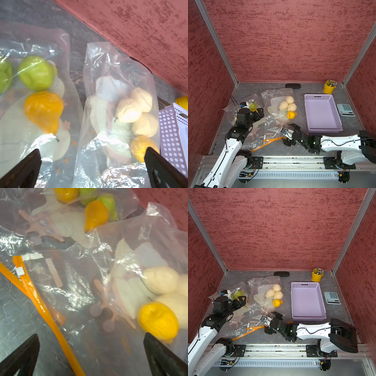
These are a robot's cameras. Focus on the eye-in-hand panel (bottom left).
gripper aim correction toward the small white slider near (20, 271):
left 116 mm, up 24 mm
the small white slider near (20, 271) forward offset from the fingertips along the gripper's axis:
96 mm
